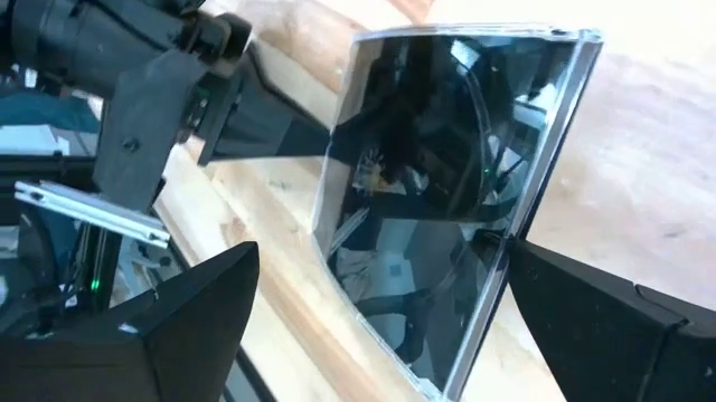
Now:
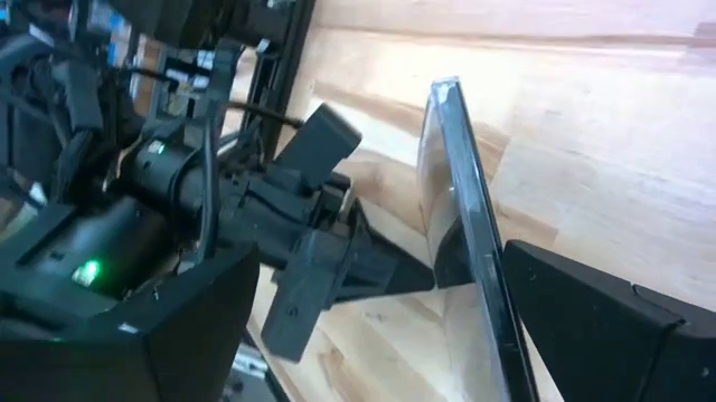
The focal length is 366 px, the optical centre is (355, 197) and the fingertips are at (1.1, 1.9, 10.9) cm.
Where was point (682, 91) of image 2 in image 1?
out of view
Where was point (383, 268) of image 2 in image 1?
[274, 124]
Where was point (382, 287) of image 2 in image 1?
[273, 146]
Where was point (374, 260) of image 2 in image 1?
[263, 112]
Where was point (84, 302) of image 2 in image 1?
out of view
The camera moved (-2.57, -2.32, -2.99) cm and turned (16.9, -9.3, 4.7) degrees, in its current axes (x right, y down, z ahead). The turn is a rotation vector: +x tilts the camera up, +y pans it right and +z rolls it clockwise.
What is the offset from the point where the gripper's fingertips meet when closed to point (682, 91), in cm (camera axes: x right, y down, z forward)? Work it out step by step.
In image 1: out of view, so can't triangulate
Depth by eye ≈ 16.1 cm
Right of the camera ≈ 14.6 cm
Down from the camera ≈ -4.8 cm
From the fingertips = (right, down, depth) - fingertips = (14.6, -4.8, 16.1) - (1.1, 1.9, 10.9) = (13.5, -6.7, 5.2) cm
Would the fingertips close on that exact spot? no
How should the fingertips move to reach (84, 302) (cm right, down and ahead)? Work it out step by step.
In image 1: out of view, so can't triangulate
Depth by eye ≈ 14.6 cm
Right of the camera ≈ -11.0 cm
Down from the camera ≈ 4.2 cm
From the fingertips = (right, down, depth) - fingertips = (-11.0, 4.2, 14.6) - (1.1, 1.9, 10.9) = (-12.1, 2.3, 3.7) cm
Would the fingertips close on that exact spot? no
